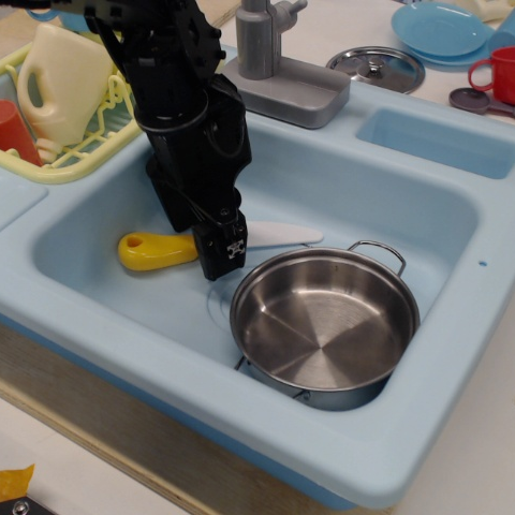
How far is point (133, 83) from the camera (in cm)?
31.8
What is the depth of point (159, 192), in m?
0.409
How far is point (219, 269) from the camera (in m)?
0.396
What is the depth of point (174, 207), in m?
0.424
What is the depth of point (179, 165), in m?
0.348
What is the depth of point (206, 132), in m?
0.343
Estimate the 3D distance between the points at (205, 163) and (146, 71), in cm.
6.5
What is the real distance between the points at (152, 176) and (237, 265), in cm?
7.5
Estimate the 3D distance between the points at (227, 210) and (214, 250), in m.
0.031
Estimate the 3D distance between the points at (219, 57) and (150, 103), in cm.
4.3
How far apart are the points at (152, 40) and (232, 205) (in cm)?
9.2
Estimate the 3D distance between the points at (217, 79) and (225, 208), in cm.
6.9
